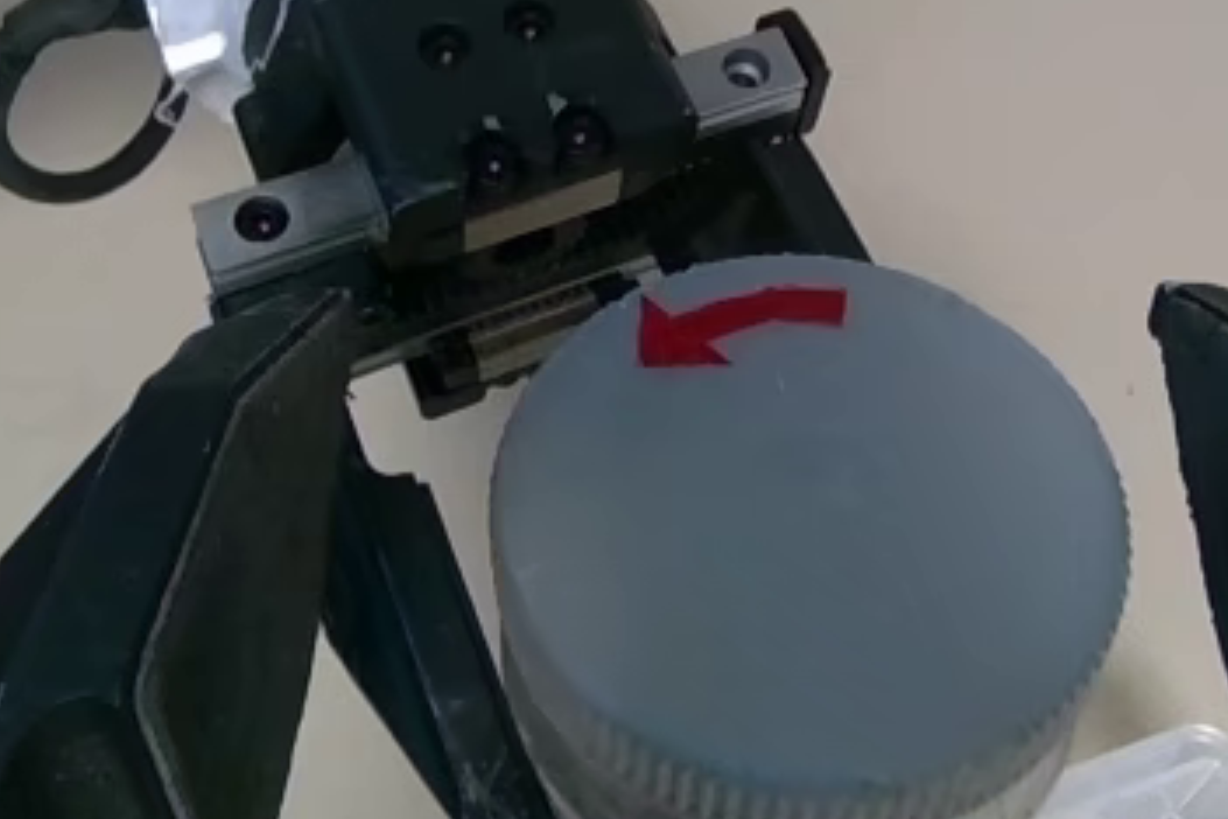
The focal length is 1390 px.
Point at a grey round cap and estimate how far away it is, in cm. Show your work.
Pixel: (816, 572)
Edges: (495, 551), (1128, 551)
Size in pixels = 1128 - 495 = 633 px
Real size ≈ 5.2 cm
Depth = focal length · real size / size in pixels = 1390 · 5.2 / 633 = 11.4 cm
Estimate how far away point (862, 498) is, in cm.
11.6
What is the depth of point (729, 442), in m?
0.120
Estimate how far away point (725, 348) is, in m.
0.127
